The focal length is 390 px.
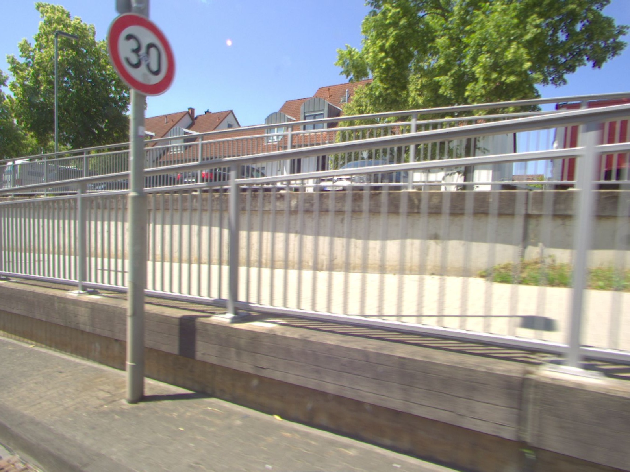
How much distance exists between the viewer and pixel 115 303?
3953 millimetres

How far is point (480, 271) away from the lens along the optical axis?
19.7ft

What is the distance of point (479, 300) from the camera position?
440 cm

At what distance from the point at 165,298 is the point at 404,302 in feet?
8.46

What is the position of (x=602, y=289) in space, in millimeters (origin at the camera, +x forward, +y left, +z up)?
(4856, -3606, -644)

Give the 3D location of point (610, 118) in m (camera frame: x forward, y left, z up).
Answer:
(1.89, -1.43, 0.55)

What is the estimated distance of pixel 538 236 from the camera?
18.7 ft

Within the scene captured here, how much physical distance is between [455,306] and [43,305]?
4842 millimetres

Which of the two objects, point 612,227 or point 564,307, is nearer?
point 564,307

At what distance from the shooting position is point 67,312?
4.37 m

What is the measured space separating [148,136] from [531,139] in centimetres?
530

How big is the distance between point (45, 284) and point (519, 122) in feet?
19.2

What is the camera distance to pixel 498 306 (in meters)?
4.05

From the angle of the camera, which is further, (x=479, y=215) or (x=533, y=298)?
(x=479, y=215)

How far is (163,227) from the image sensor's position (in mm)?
3739

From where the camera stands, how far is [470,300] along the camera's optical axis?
434cm

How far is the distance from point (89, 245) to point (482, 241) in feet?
17.8

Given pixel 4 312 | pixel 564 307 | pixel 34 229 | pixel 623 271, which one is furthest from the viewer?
pixel 4 312

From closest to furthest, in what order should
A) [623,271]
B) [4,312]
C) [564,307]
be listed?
[623,271]
[564,307]
[4,312]

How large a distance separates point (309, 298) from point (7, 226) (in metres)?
4.55

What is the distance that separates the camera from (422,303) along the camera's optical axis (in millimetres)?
4076

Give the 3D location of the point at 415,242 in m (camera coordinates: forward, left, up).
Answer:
(6.34, -1.64, -0.11)
